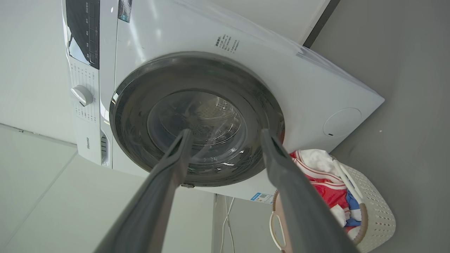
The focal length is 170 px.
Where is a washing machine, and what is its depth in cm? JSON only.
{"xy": [178, 67], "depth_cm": 36.1}
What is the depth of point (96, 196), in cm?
114.6
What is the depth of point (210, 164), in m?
0.626
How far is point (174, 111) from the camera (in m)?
0.509
